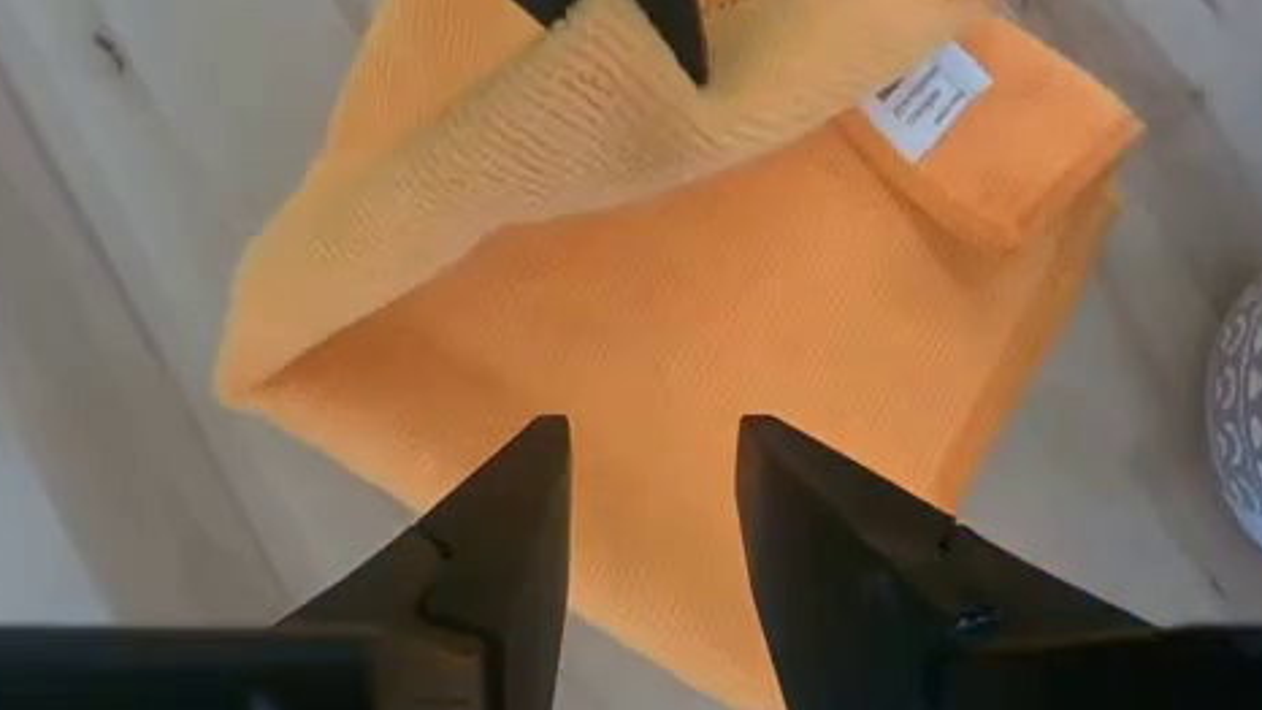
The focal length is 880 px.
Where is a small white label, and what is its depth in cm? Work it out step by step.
Pixel: (932, 96)
Edge pixels: (886, 139), (971, 55)
Apparent span = √((971 - 886)² + (139 - 55)²) = 120 px
Physical span ≈ 2.9 cm
Depth = focal length · physical span / apparent span = 880 · 2.9 / 120 = 21.3 cm
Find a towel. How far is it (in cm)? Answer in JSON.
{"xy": [648, 264], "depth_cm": 20.3}
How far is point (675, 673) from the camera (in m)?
0.19
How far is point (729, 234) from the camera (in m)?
0.21
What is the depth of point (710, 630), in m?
0.19
